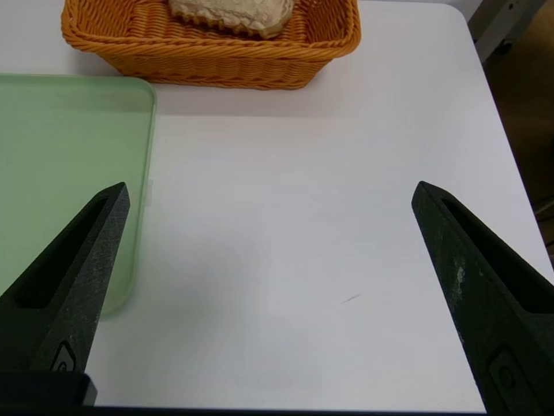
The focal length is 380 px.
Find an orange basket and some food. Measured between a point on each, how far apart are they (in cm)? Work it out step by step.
Orange basket: at (161, 49), depth ~ 35.2 cm
Food: at (246, 19), depth ~ 43.1 cm
Gap across the image ~ 10.7 cm
Depth gap = 43.1 - 35.2 = 7.9 cm
Total distance = sqrt(gap across the image**2 + depth gap**2) = sqrt(10.7**2 + 7.9**2) = 13.3 cm
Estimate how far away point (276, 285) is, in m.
0.35
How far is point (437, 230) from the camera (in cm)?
10.5
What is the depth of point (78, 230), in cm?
9.5
